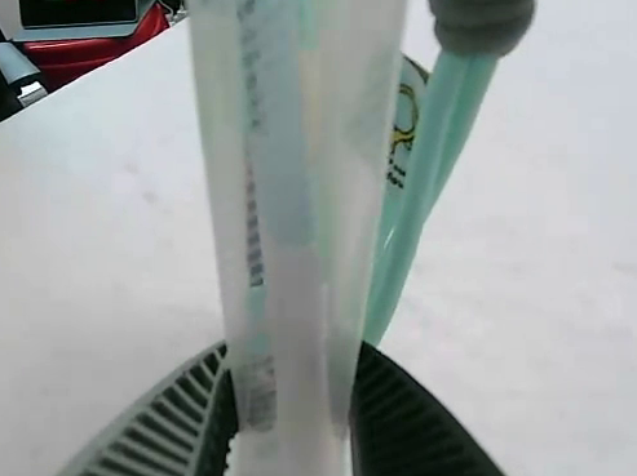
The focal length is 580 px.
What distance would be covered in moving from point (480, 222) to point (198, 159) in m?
0.16

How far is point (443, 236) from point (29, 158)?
255 millimetres

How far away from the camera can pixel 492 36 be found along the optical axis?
0.310 ft

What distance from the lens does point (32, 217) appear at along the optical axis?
318 millimetres

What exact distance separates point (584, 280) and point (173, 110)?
0.26m

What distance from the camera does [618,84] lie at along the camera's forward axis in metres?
0.35

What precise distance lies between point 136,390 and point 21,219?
14.0cm

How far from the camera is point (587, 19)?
1.345ft

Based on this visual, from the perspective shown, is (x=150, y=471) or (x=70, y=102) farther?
(x=70, y=102)

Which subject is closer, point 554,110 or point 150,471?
point 150,471

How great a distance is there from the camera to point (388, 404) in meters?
0.10

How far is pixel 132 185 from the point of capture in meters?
0.33

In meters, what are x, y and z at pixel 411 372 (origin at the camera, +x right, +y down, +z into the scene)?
(0.037, 0.054, 0.234)

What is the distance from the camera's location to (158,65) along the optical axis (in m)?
0.42

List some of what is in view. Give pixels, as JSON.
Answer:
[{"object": "pouch", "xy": [287, 185]}]

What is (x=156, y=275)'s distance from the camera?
0.916 ft

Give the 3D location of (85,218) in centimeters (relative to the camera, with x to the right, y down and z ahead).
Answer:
(-12.6, -1.1, 31.3)

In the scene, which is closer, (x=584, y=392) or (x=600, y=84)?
(x=584, y=392)
